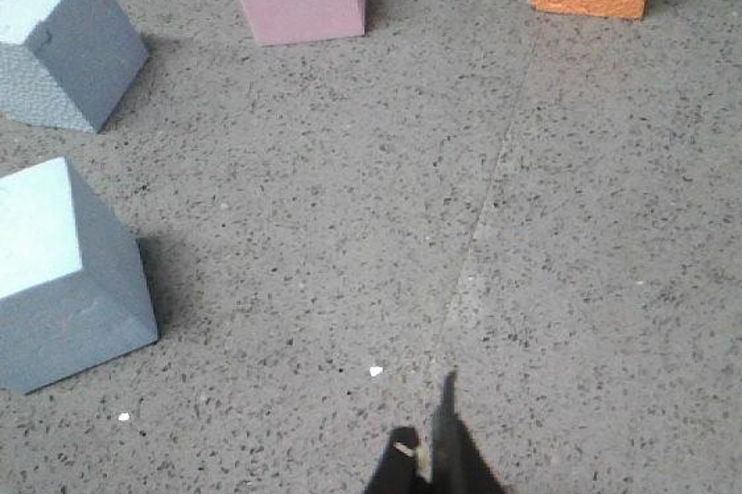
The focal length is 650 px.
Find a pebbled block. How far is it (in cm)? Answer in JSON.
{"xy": [71, 50], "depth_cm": 32.0}
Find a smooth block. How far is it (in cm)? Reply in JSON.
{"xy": [74, 297], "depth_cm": 23.7}
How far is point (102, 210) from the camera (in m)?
0.271
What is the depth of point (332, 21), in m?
0.351
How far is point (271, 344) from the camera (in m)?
0.271
